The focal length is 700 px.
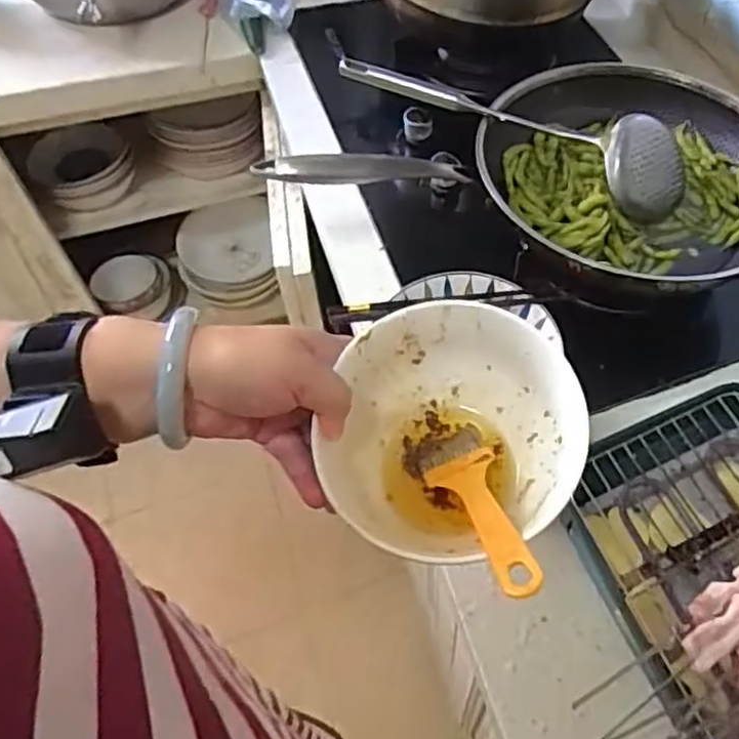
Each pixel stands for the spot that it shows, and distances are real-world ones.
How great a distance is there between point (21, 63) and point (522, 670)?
1065 mm

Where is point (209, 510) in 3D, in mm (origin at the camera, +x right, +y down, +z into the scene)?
(-267, 242, 1411)

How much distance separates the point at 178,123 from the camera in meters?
1.343

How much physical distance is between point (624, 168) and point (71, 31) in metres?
0.869

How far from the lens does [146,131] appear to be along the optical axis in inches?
53.70

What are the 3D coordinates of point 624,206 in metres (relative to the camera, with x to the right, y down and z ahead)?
(0.271, -0.172, 0.680)

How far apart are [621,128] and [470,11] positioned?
268mm

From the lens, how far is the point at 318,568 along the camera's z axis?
1374mm

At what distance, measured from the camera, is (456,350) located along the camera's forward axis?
18.41 inches

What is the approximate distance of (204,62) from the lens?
1.050m

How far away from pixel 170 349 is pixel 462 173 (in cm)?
37.6

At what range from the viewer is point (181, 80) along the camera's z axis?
1.013 m

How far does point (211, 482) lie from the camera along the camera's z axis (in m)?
1.420

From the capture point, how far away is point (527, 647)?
573 millimetres

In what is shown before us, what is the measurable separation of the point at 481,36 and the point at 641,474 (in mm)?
630

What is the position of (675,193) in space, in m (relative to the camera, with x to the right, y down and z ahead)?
(0.340, -0.195, 0.703)

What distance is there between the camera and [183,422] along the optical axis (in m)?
0.409

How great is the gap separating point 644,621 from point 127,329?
0.401m
